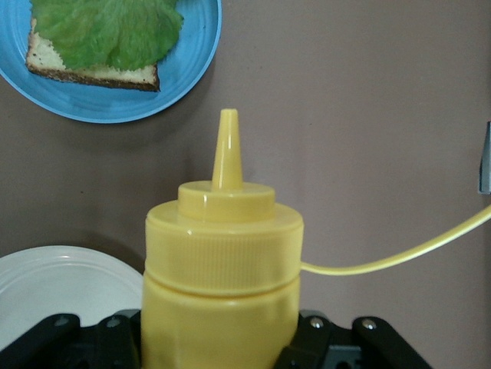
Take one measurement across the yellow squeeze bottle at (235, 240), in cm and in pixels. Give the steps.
Real size: about 5.4 cm
Opposite edges: (146, 236), (300, 244)
Apparent size = sqrt((300 - 146)^2 + (244 - 236)^2) = 154 px
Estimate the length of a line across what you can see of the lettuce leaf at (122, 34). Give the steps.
Real size: about 11.2 cm
Opposite edges: (40, 34), (178, 34)
Apparent size = 178 - 40 = 138 px
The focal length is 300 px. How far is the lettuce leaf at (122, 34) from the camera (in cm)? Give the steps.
Depth = focal length * real size / apparent size = 300 * 11.2 / 138 = 24.3 cm
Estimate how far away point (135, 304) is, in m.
0.26
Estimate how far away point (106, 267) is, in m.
0.25
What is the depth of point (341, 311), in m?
0.30
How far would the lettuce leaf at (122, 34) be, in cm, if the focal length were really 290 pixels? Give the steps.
Depth = focal length * real size / apparent size = 290 * 11.2 / 138 = 23.5 cm
